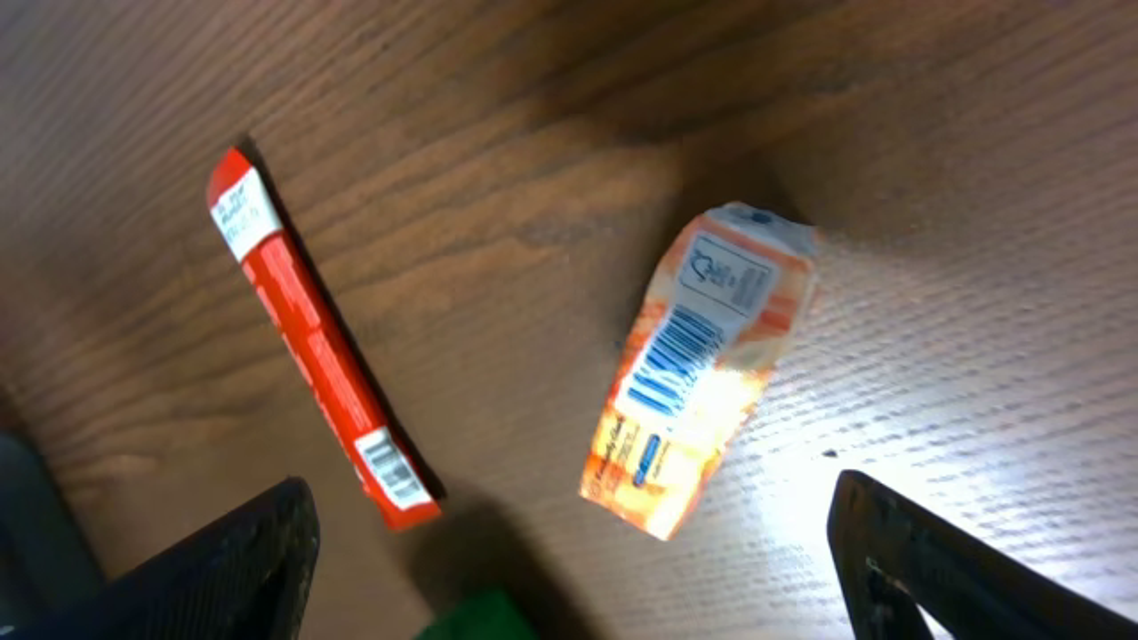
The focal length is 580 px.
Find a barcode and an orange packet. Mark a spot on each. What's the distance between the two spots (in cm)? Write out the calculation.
Barcode: pixel (685, 345), depth ≈ 11.9 cm
Orange packet: pixel (733, 283), depth ≈ 11.3 cm
Difference in the image plane ≈ 1.5 cm
Depth difference = 11.9 − 11.3 = 0.6 cm
Distance = √(difference in the image plane² + depth difference²) = √(1.5² + 0.6²) = 1.6 cm
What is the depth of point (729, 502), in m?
0.181
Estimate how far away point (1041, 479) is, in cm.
14.8
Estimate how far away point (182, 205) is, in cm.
24.0
